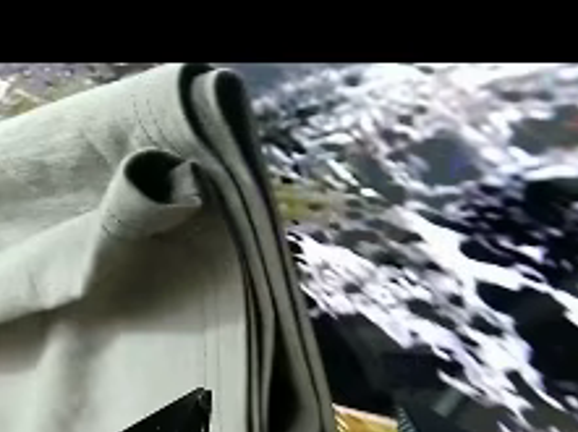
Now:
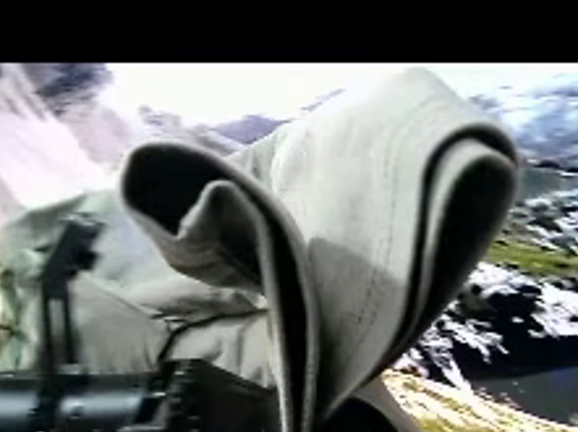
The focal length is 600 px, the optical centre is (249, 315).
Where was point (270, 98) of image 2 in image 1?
out of view
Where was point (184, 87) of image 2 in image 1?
out of view
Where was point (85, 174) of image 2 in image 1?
out of view
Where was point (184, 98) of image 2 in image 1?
out of view
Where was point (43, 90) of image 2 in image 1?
out of view
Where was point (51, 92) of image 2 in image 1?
out of view
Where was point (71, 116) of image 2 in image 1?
out of view
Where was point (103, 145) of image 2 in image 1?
out of view
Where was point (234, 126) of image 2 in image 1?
out of view
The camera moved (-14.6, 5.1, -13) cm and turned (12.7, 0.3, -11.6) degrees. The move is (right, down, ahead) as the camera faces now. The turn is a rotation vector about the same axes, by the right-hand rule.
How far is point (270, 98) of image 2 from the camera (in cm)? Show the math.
Match in image 1: out of view, so can't triangulate
Estimated depth ≈ 45.2 cm
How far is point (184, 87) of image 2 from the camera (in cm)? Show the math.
Match in image 1: out of view, so can't triangulate
Estimated depth ≈ 50.7 cm
